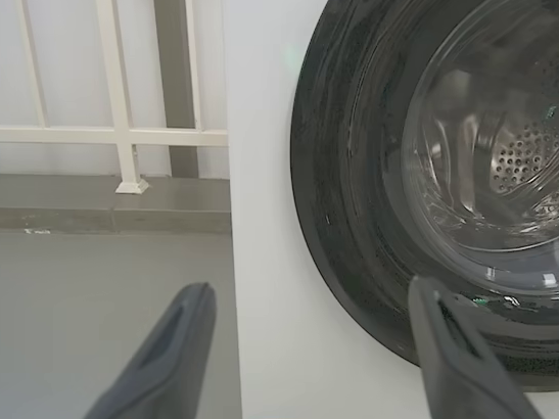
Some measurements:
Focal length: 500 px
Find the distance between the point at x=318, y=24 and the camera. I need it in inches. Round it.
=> 14 in, roughly.
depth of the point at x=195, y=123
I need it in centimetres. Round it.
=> Depth: 107 cm.
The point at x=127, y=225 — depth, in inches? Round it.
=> Roughly 45 in.
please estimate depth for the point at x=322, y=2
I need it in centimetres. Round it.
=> Around 36 cm.
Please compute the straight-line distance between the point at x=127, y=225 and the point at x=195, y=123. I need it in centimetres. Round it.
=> Around 27 cm, point to point.
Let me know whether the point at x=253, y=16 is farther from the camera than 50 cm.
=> No.
